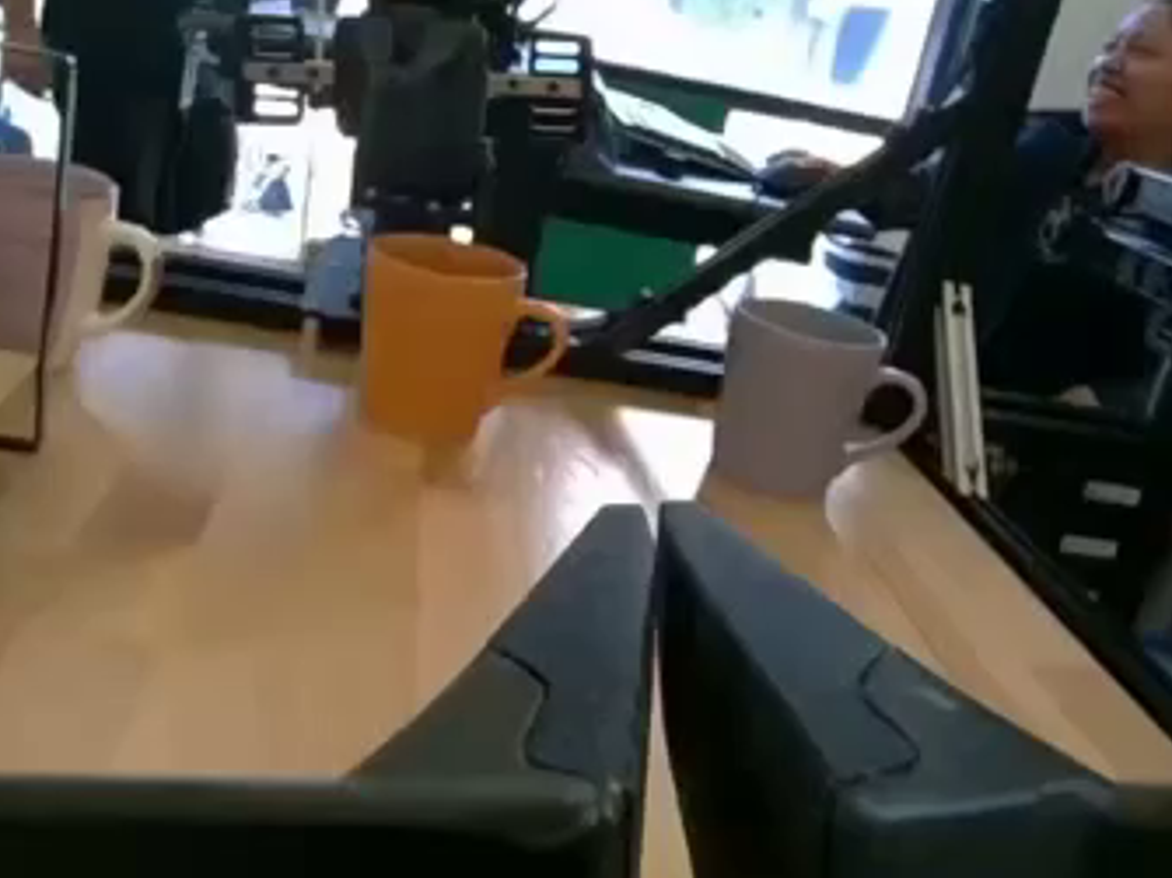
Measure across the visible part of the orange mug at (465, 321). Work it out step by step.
Actual span ≈ 11.2 cm
Opposite edges: (458, 440), (471, 245)
Apparent span = √((471 - 458)² + (440 - 245)²) = 195 px
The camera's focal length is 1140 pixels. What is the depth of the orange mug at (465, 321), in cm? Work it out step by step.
Depth = focal length · actual span / apparent span = 1140 · 11.2 / 195 = 65.5 cm
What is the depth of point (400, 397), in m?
0.627
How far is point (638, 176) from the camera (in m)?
1.286
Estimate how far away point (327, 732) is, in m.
0.390
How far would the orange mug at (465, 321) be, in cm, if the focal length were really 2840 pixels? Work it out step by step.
Depth = focal length · actual span / apparent span = 2840 · 11.2 / 195 = 163.1 cm
